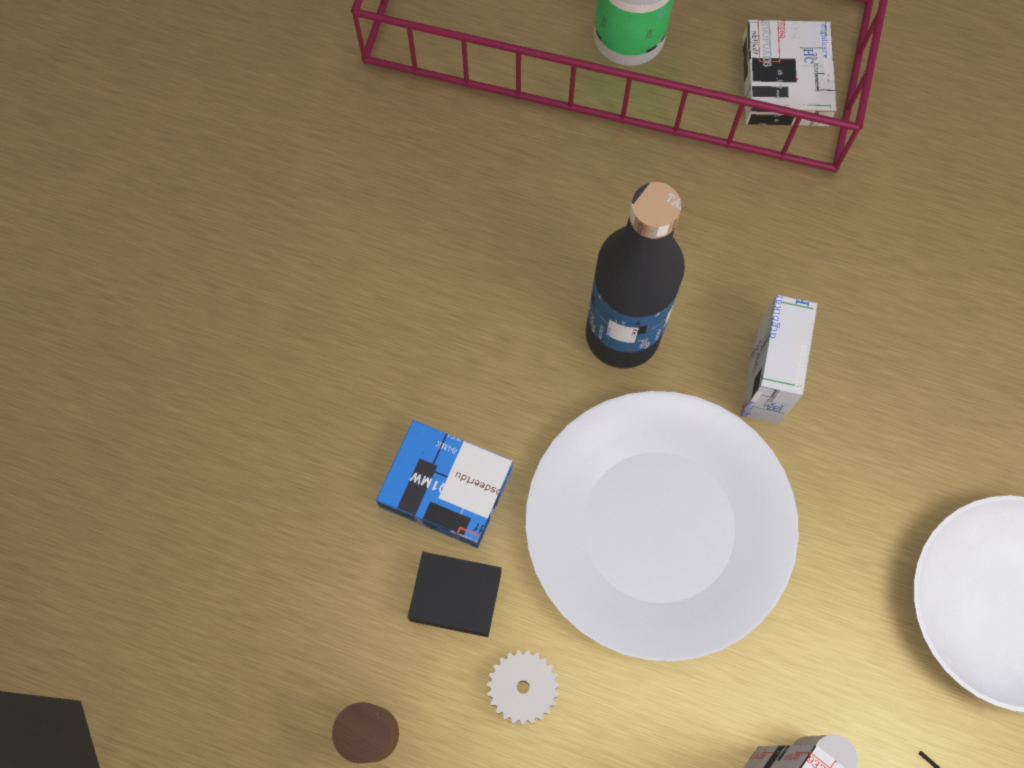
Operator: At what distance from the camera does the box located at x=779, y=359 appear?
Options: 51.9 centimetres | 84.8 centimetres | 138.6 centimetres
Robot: 84.8 centimetres
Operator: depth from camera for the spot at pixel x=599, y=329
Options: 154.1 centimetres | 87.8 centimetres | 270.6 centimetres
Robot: 87.8 centimetres
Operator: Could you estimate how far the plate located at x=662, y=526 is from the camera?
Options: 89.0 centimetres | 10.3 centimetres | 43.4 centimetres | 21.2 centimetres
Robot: 89.0 centimetres
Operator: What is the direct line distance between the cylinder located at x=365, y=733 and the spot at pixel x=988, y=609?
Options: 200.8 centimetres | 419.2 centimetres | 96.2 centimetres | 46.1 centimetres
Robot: 46.1 centimetres
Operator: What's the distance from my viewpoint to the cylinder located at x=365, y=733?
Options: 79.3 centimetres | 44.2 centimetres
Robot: 79.3 centimetres
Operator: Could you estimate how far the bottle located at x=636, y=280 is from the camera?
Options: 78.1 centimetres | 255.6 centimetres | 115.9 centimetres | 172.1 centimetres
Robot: 78.1 centimetres
